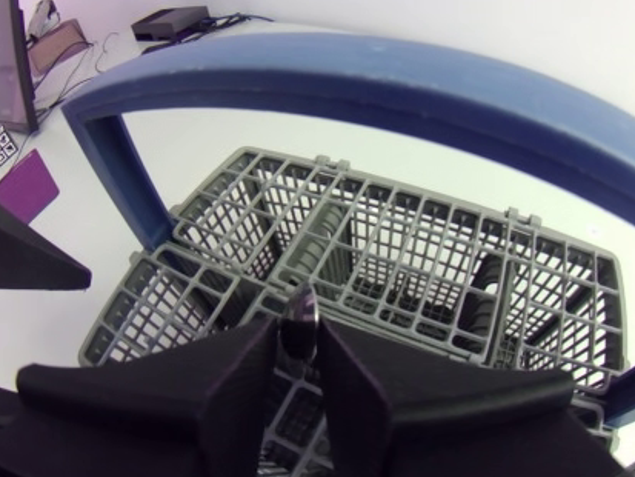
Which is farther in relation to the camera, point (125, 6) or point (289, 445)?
point (125, 6)

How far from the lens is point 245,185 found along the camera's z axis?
0.182 m

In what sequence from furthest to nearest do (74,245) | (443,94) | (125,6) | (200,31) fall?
(125,6)
(200,31)
(74,245)
(443,94)

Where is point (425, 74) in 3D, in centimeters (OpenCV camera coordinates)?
(1.4, -2.1, 4.1)

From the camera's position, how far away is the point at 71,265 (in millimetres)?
133

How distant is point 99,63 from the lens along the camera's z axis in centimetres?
75.5

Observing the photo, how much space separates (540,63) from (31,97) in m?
0.939

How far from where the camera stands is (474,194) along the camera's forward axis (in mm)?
311

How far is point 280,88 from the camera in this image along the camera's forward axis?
0.156 feet

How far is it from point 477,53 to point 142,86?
1.916 ft

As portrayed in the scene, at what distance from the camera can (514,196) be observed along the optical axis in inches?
11.97

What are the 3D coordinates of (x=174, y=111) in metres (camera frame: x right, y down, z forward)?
(-0.215, -0.193, 0.475)

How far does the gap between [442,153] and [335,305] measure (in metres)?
0.281

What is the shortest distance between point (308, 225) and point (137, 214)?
7.3 cm

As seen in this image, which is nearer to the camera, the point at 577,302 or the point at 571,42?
the point at 577,302

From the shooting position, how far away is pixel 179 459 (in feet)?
0.120

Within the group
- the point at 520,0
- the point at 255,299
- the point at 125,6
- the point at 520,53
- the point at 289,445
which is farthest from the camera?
the point at 125,6

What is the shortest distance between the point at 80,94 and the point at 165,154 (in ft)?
1.193

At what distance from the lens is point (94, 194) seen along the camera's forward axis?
0.381 metres

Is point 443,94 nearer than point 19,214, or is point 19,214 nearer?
point 443,94

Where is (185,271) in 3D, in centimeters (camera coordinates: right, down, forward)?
(-6.0, 1.5, 15.2)

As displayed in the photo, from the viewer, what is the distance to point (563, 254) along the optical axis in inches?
5.15

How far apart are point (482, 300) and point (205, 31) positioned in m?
0.831
